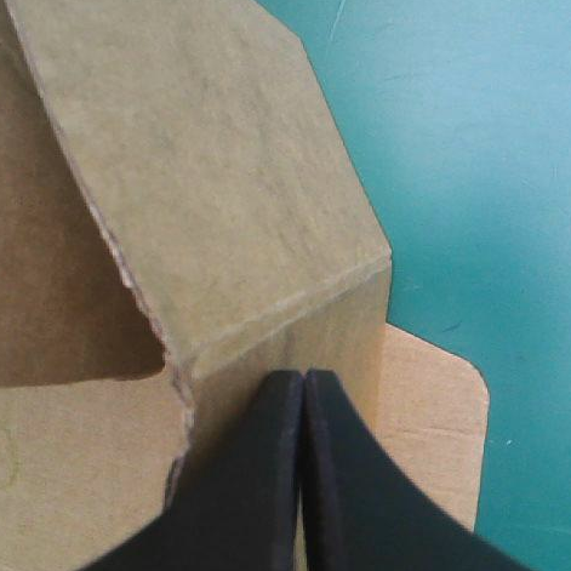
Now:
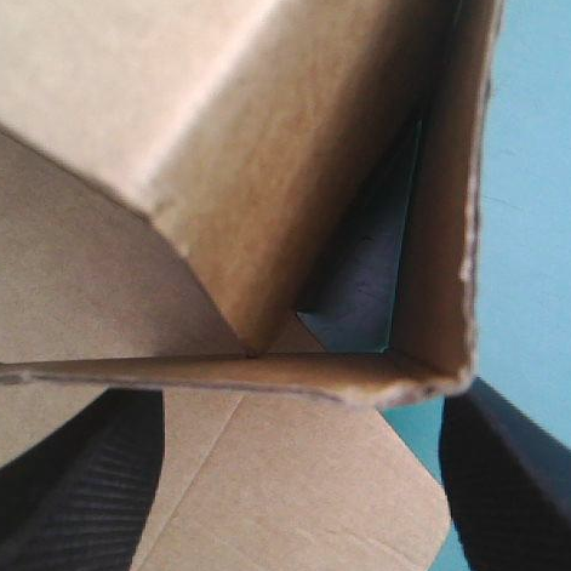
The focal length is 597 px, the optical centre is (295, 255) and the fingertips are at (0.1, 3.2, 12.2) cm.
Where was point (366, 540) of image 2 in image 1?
[421, 431]
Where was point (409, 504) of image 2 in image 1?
[441, 388]
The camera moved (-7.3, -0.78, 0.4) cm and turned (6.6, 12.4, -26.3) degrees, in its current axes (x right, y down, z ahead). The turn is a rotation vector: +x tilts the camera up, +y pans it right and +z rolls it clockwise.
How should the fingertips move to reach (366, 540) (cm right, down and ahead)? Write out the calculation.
Match in image 1: (421, 431)
Lens distortion: small
Without the rotation = (421, 431) rotated by (-6.6, -12.4, 26.3) degrees = (187, 515)
Parallax in x = 187 − 366 = -179 px
Pixels from centre = 187 − 295 = -108 px
Depth = (focal length × move right − pixels from centre × move ahead) ÷ parallax = (597 × (-7.3) − (-108) × 0.4) ÷ (-179) = (-4358.1 − (-43.2)) ÷ (-179) = -4314.9 ÷ (-179) = 24.1 cm
Right of the camera = (x − centre x) × depth ÷ focal length = (366 − 295) × 24.1 ÷ 597 = 2.9 cm
Down from the camera = (y − centre y) × depth ÷ focal length = (540 − 255) × 24.1 ÷ 597 = 11.5 cm
Offset = (right, down, depth) − fingertips = (2.9, 11.5, 24.1) − (0.1, 3.2, 12.2) = (2.8, 8.3, 11.9) cm
Between the fingers? no
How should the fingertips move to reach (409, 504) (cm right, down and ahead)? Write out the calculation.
Match in image 1: (441, 388)
Lens distortion: small
Without the rotation = (441, 388) rotated by (-6.6, -12.4, 26.3) degrees = (226, 481)
Parallax in x = 226 − 409 = -183 px
Pixels from centre = 226 − 295 = -69 px
Depth = (focal length × move right − pixels from centre × move ahead) ÷ parallax = (597 × (-7.3) − (-69) × 0.4) ÷ (-183) = (-4358.1 − (-27.6)) ÷ (-183) = -4330.5 ÷ (-183) = 23.7 cm
Right of the camera = (x − centre x) × depth ÷ focal length = (409 − 295) × 23.7 ÷ 597 = 4.5 cm
Down from the camera = (y − centre y) × depth ÷ focal length = (504 − 255) × 23.7 ÷ 597 = 9.9 cm
Offset = (right, down, depth) − fingertips = (4.5, 9.9, 23.7) − (0.1, 3.2, 12.2) = (4.4, 6.7, 11.5) cm
Between the fingers? no
